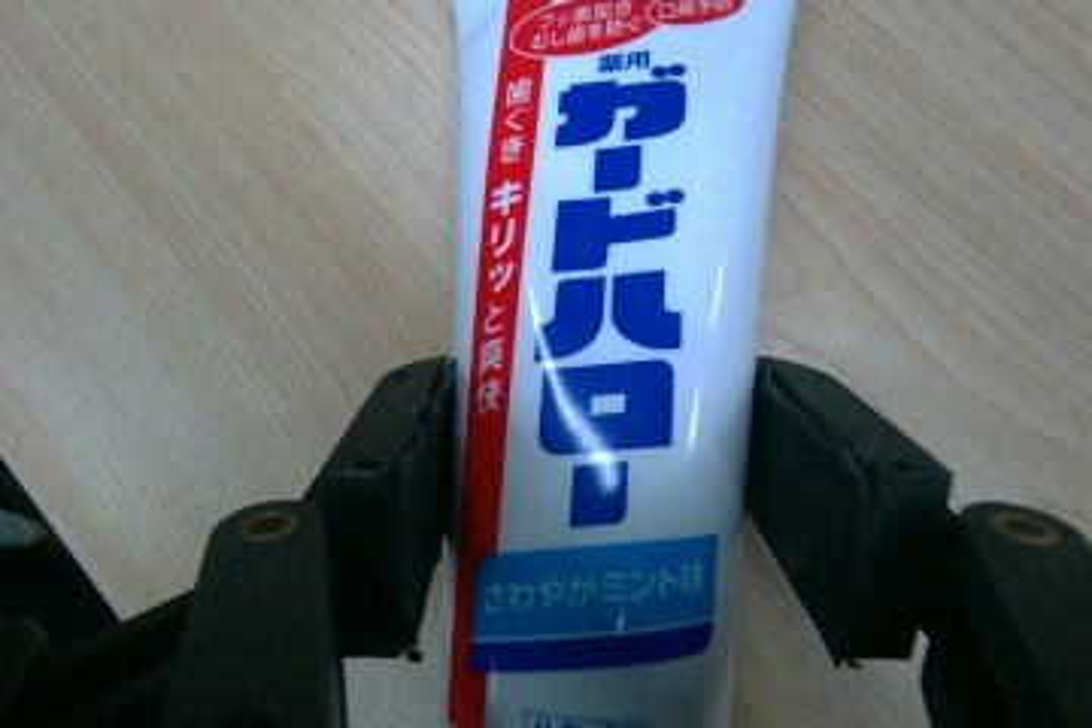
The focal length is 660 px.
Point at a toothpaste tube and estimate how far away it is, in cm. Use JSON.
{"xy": [623, 92], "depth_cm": 10.3}
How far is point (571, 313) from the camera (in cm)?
9.3
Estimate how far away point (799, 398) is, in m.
0.08
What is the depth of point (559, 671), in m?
0.08
